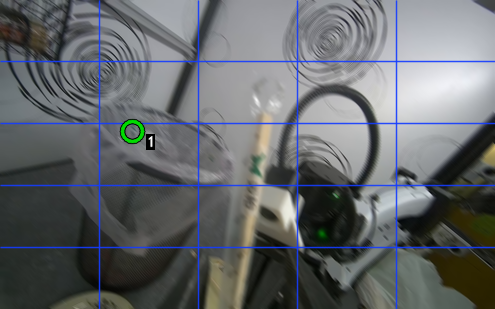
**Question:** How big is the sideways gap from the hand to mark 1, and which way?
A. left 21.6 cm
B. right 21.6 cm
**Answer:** A.

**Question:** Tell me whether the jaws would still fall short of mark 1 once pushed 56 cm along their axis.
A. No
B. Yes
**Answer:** A.

